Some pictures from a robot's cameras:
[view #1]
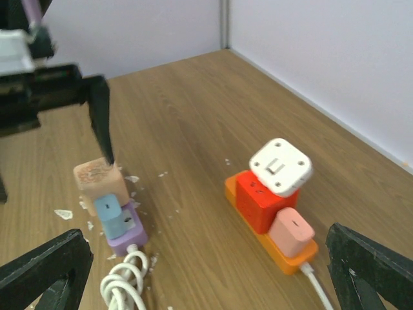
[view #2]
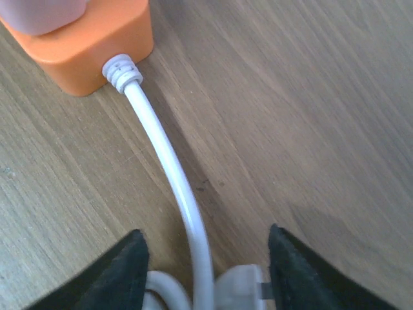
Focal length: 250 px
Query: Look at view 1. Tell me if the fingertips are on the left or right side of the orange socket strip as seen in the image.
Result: left
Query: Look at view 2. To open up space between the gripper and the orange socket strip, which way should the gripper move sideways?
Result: right
